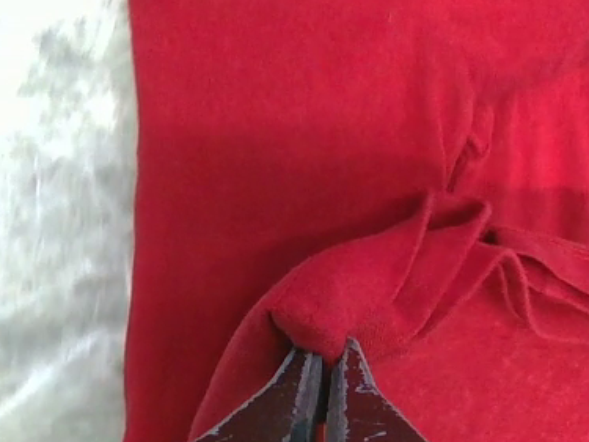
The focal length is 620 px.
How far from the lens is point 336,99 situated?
222 millimetres

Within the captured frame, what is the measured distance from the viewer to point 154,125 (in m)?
0.203

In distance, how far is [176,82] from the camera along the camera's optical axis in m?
0.204

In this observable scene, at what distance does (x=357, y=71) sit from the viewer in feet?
0.735

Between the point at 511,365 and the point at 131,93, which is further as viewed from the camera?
the point at 511,365

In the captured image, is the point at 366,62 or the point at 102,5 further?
the point at 366,62

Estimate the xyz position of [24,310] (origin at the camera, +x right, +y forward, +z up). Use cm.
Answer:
(-8.2, 19.5, -2.8)

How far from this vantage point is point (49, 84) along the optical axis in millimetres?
195

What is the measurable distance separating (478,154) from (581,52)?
73 millimetres

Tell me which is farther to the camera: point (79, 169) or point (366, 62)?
point (366, 62)

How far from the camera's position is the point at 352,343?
13.4 centimetres

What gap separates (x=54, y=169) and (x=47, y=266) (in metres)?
0.030

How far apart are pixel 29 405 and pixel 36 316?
0.028 metres

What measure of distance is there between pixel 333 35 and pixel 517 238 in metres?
0.095

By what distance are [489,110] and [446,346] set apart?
101mm

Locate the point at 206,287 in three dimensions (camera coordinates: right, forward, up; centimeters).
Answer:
(-2.9, 21.0, -2.3)

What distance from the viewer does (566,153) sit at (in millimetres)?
277

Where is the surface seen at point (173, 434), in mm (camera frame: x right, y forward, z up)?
(-41, 207, -73)

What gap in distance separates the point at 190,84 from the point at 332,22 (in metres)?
0.054

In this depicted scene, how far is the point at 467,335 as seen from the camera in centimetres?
21.8

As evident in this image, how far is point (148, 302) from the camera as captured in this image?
20.5 cm
